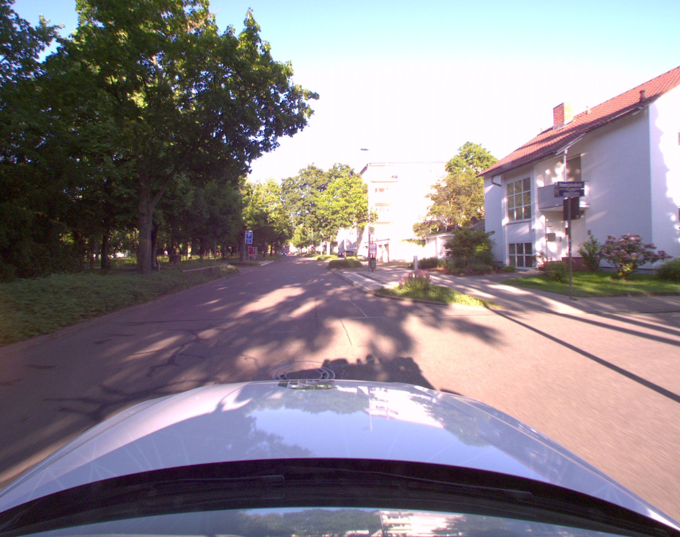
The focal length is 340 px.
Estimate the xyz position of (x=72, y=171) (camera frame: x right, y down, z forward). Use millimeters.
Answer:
(-11836, -4218, 13726)

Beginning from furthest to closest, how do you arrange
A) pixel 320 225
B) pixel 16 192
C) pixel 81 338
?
pixel 320 225, pixel 16 192, pixel 81 338

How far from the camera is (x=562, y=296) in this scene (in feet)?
35.2

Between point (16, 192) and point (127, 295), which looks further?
point (16, 192)

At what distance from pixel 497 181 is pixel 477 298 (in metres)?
15.7

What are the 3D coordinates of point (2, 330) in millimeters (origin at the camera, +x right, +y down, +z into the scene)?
(-5725, 1044, 5273)

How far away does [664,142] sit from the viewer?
14.0 meters

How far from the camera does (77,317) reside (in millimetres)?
6942

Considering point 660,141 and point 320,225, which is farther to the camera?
point 320,225

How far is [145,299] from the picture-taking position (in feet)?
34.1

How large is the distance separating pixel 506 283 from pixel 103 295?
13.4 meters

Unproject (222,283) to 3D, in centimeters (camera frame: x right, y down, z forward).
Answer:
(-606, 75, 1697)

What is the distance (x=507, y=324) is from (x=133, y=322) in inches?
315

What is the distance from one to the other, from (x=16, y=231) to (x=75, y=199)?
3.28 meters

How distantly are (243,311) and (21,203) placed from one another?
33.9 ft

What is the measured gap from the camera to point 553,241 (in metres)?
18.1

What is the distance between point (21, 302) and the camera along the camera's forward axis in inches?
245

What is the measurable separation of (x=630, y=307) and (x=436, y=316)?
5093 millimetres

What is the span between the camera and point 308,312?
8.56 meters

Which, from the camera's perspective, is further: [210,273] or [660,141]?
[210,273]

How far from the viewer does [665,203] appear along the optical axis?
1416 centimetres

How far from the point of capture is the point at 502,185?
67.2 feet

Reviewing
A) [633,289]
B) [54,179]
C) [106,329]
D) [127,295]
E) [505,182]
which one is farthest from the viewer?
[505,182]
